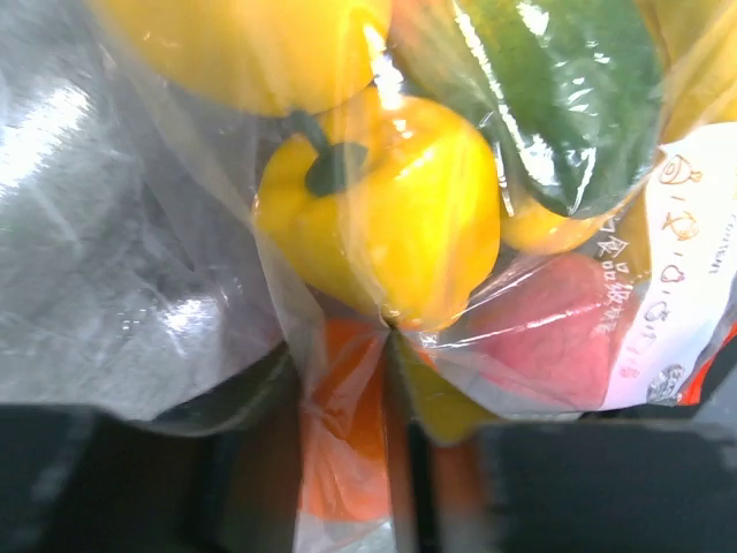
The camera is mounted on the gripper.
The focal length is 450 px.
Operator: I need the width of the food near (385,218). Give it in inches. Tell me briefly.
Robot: The real-world width of the food near (385,218) is close to 2.9 inches.
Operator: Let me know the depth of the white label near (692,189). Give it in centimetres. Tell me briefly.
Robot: From the lens, the white label near (692,189) is about 15.6 centimetres away.
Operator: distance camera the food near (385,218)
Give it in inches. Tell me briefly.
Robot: From the viewpoint of this photo, the food near (385,218) is 4.7 inches away.
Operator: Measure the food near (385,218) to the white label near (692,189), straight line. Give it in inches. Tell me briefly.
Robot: The distance separating the food near (385,218) and the white label near (692,189) is roughly 4.6 inches.
